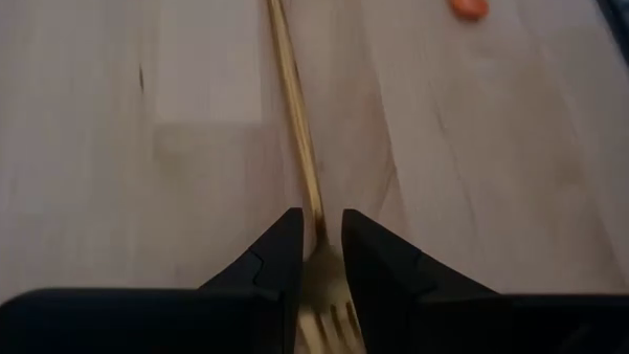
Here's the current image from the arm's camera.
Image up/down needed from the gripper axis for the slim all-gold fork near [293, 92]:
up
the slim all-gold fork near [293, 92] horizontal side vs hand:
left
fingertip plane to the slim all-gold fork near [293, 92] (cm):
4.5
